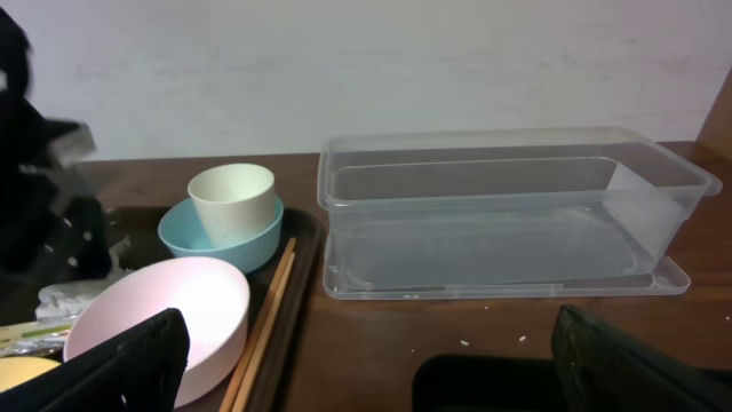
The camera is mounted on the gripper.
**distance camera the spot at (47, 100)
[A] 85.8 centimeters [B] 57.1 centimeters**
[B] 57.1 centimeters

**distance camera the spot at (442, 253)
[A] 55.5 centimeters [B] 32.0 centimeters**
[B] 32.0 centimeters

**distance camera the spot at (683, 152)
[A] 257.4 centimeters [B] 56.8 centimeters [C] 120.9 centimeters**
[B] 56.8 centimeters

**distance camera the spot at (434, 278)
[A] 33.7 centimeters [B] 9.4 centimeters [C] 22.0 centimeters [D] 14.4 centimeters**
[A] 33.7 centimeters

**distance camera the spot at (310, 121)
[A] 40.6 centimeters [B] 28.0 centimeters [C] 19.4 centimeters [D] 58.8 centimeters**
[D] 58.8 centimeters

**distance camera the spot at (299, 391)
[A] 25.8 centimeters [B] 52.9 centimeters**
[A] 25.8 centimeters

